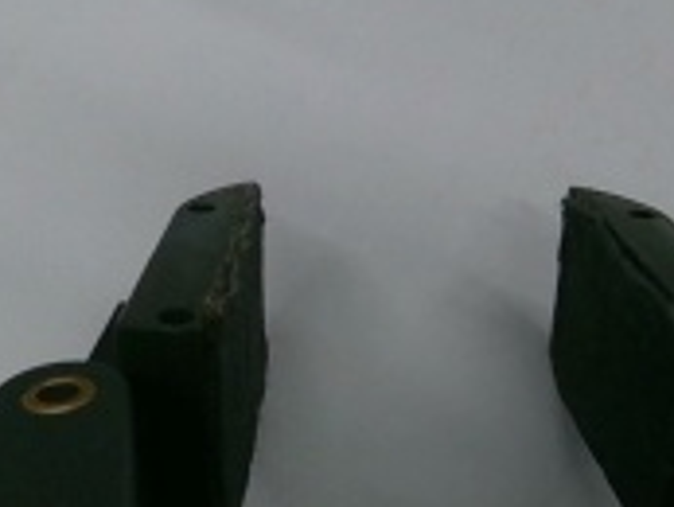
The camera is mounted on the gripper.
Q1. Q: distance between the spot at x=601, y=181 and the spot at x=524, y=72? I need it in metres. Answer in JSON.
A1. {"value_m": 0.023}

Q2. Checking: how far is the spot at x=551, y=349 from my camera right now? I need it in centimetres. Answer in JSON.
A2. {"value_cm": 11.1}

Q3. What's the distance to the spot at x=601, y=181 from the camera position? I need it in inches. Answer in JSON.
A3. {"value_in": 4.9}

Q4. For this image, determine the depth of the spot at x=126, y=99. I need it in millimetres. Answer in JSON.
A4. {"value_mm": 132}

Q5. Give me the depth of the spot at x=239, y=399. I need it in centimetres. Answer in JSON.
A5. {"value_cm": 7.9}

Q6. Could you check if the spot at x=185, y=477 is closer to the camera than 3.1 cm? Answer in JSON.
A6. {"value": false}

